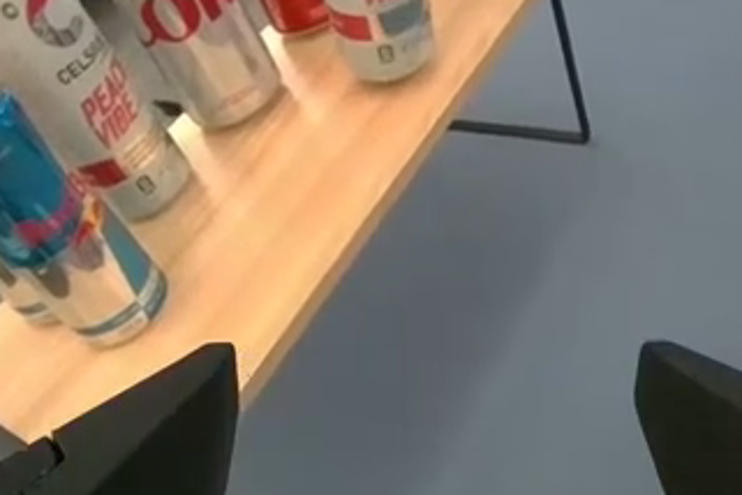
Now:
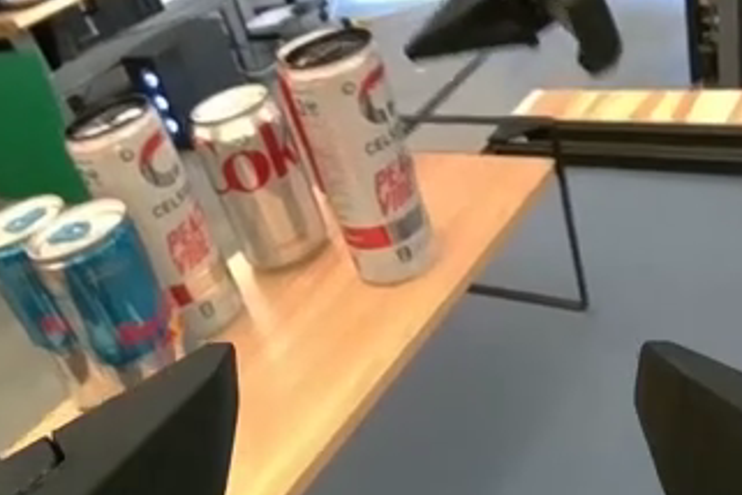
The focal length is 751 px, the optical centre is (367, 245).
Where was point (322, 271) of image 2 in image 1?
[281, 122]
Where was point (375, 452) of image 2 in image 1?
[360, 314]
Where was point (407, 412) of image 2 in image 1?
[393, 269]
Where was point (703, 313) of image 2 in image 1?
[719, 138]
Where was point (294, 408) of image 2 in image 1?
[246, 291]
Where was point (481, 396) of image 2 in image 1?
[472, 247]
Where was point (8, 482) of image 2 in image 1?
on the gripper
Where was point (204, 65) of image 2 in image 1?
out of view
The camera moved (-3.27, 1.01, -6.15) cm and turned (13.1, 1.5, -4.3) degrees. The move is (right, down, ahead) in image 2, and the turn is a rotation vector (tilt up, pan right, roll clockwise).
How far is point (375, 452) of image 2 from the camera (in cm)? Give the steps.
Same point in image 1: (360, 314)
Lens distortion: small
With the camera's turn undone = (360, 314) rotated by (-13.1, -1.5, 4.3) degrees = (327, 493)
Disparity in x = 327 − 375 = -48 px
Pixels from centre = 327 − 367 = -40 px
Depth = (focal length × move right − pixels from centre × move ahead) ÷ disparity = (751 × (-3.27) − (-40) × (-6.15)) ÷ (-48) = (-2455.77 − 246) ÷ (-48) = -2701.77 ÷ (-48) = 56.3 cm
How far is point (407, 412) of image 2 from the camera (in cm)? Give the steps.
Same point in image 1: (393, 269)
Lens distortion: small
With the camera's turn undone = (393, 269) rotated by (-13.1, -1.5, 4.3) degrees = (365, 446)
Disparity in x = 365 − 407 = -42 px
Pixels from centre = 365 − 367 = -2 px
Depth = (focal length × move right − pixels from centre × move ahead) ÷ disparity = (751 × (-3.27) − (-2) × (-6.15)) ÷ (-42) = (-2455.77 − 12.3) ÷ (-42) = -2468.07 ÷ (-42) = 58.8 cm
